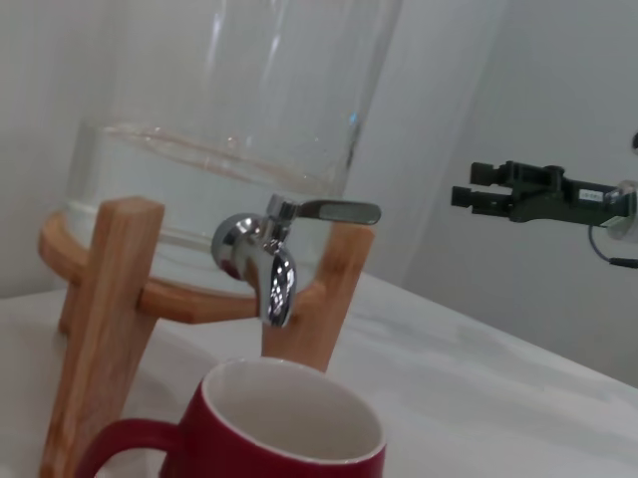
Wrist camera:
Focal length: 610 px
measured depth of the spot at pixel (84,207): 302 mm
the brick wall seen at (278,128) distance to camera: no brick wall visible
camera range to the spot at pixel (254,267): 269 mm
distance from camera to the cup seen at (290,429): 274 mm
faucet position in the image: (267,261)
